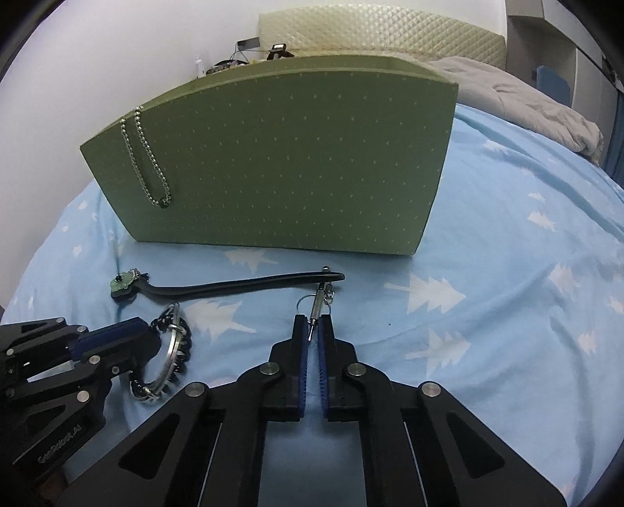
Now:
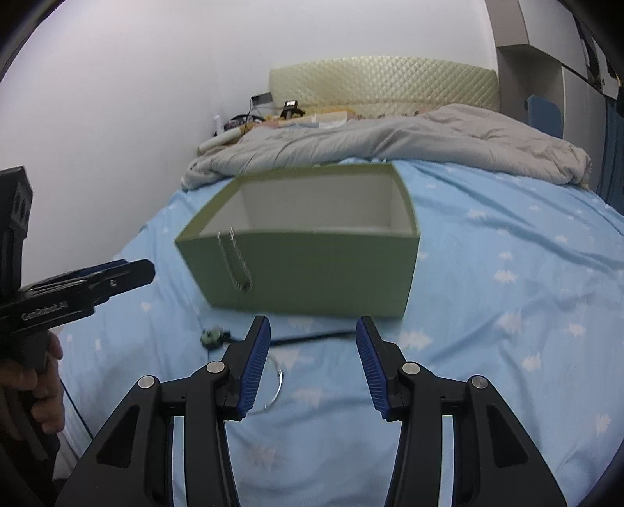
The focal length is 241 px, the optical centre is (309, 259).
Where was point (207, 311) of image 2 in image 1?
[130, 249]
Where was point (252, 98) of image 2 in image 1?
[238, 43]
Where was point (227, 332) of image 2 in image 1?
[144, 275]
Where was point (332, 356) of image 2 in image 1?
[291, 317]
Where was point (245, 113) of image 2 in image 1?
[230, 58]
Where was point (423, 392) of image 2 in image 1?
on the gripper
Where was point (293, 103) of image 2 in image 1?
[281, 46]
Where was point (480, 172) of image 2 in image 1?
[489, 116]
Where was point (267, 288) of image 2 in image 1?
[190, 199]
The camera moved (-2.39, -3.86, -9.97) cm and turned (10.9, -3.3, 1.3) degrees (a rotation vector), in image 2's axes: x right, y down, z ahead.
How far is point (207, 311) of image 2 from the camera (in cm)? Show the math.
Match in image 1: (130, 249)
Lens distortion: too large to triangulate
Estimated depth ≈ 28.2 cm
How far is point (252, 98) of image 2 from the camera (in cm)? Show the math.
Match in image 1: (238, 43)
Lens distortion: too large to triangulate
Estimated depth ≈ 153.9 cm
